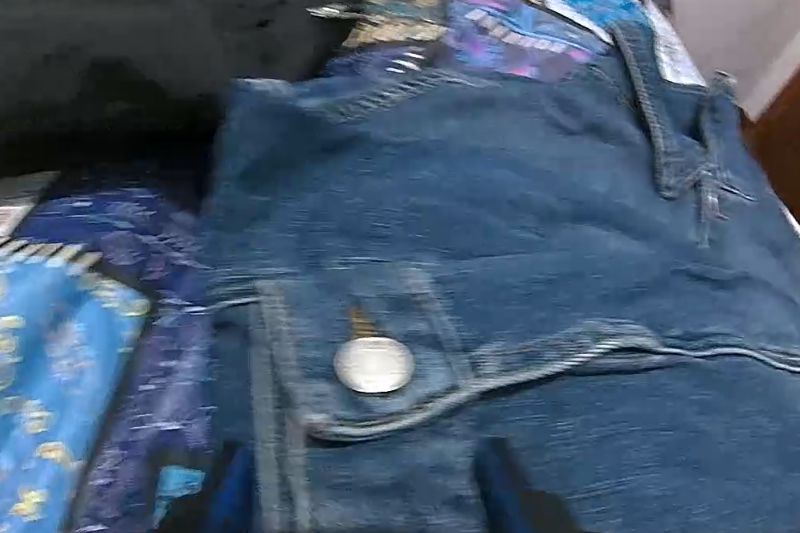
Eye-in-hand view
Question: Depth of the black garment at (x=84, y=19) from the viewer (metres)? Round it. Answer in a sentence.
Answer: The estimated depth of the black garment at (x=84, y=19) from the camera is 0.15 metres.

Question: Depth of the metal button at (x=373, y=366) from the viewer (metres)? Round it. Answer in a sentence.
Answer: The estimated depth of the metal button at (x=373, y=366) from the camera is 0.13 metres.

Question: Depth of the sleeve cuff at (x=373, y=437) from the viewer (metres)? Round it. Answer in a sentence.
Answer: The estimated depth of the sleeve cuff at (x=373, y=437) from the camera is 0.12 metres.

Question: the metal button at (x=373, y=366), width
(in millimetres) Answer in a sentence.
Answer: The breadth of the metal button at (x=373, y=366) is about 21 millimetres.

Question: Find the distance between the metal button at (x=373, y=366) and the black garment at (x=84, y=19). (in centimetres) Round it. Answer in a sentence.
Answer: The segment joining the metal button at (x=373, y=366) and the black garment at (x=84, y=19) has a length of 18 centimetres.

